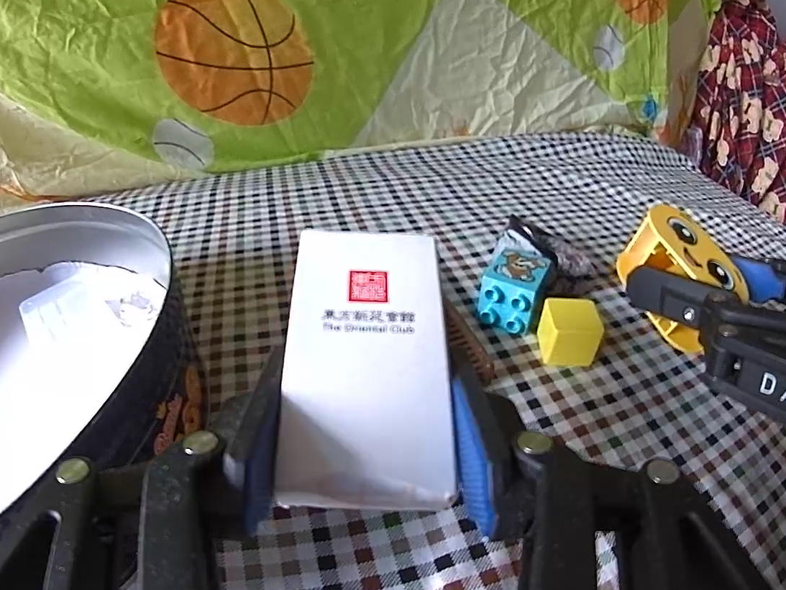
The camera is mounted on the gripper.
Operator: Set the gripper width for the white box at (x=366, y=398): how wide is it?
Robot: 4.0 cm
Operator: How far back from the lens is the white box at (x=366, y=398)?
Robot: 9.7 cm
